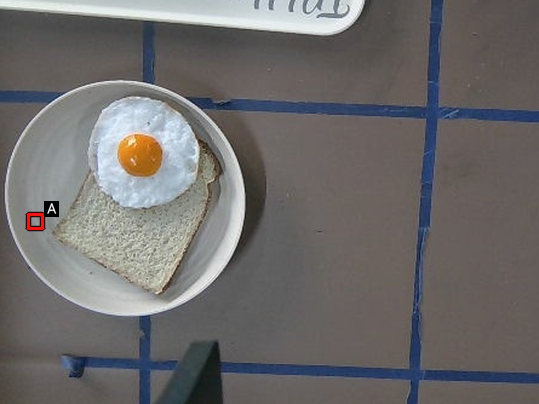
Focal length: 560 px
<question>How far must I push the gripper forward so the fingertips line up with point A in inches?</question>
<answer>12.4</answer>
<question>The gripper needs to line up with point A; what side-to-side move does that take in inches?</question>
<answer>left: 10.9</answer>
